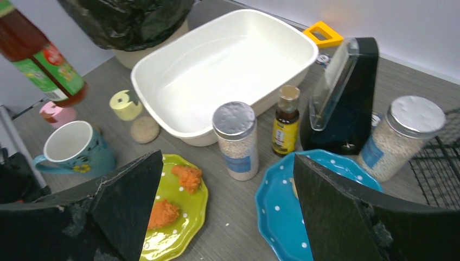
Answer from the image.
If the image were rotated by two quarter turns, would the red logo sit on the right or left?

Right

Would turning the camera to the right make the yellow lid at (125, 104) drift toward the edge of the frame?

Yes

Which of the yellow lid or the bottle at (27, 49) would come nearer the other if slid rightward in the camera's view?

The bottle

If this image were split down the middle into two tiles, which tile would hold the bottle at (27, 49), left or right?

Left

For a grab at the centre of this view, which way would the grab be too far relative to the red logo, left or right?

Right

